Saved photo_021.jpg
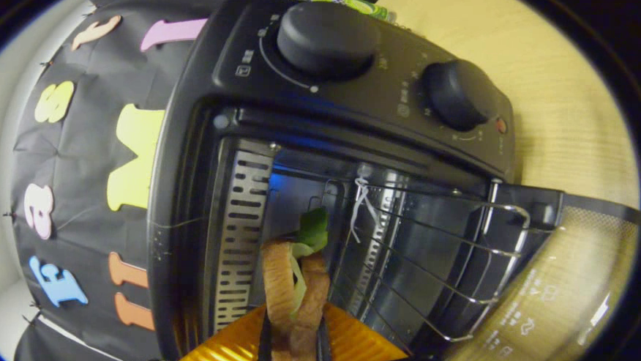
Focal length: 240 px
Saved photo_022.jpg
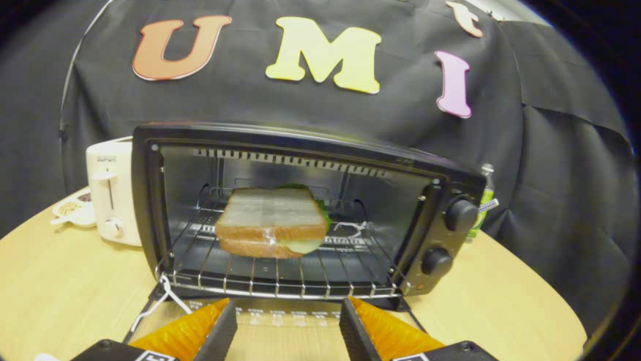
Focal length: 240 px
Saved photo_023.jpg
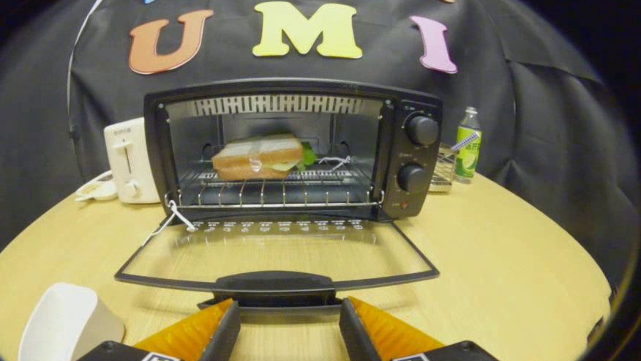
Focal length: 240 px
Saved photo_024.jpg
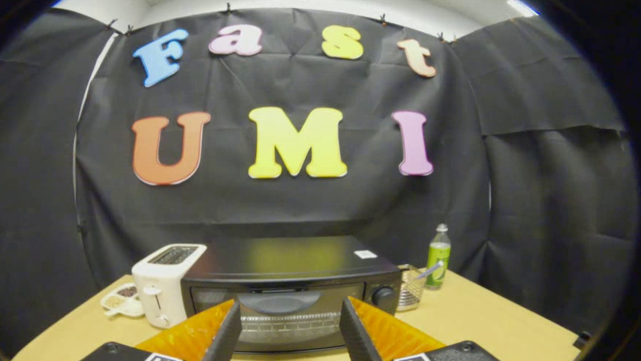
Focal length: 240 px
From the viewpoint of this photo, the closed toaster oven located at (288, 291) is 27 cm away.
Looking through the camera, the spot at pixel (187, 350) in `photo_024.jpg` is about 6 cm away.
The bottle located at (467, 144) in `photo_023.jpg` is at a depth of 36 cm.
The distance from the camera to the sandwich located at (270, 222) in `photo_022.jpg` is 19 cm.
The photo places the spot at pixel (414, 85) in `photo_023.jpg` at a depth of 67 cm.
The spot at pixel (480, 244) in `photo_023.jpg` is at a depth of 25 cm.
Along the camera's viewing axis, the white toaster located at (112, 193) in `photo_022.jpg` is 20 cm out.
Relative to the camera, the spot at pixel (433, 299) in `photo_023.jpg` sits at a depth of 17 cm.
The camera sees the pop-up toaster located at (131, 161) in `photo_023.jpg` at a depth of 26 cm.
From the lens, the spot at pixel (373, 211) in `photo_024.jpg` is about 80 cm away.
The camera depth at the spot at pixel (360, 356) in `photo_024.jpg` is 8 cm.
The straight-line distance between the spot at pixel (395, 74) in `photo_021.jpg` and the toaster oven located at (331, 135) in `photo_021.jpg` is 4 cm.
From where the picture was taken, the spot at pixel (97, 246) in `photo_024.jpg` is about 54 cm away.
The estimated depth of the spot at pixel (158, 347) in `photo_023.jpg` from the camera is 6 cm.
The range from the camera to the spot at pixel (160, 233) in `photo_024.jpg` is 63 cm.
